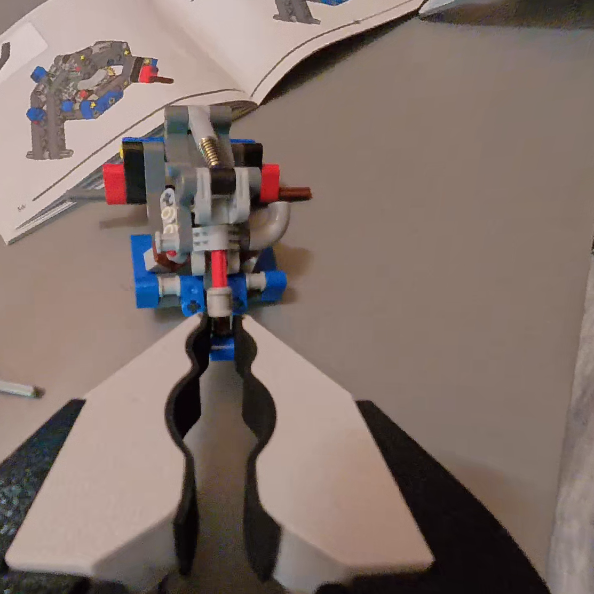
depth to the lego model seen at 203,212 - 13.1 centimetres
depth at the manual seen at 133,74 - 20.7 centimetres
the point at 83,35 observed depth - 21.7 centimetres
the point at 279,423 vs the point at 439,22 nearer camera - The point at 279,423
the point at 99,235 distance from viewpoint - 18.3 centimetres
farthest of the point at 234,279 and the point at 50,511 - The point at 234,279
